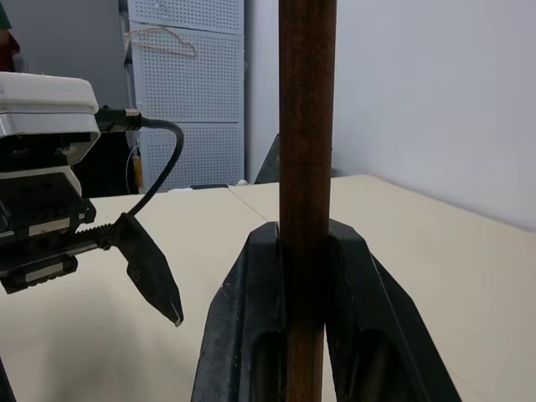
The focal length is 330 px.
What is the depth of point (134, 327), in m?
0.297
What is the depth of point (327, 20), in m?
0.068
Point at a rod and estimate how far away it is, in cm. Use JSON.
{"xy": [306, 20], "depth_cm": 6.7}
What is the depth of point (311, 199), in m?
0.075
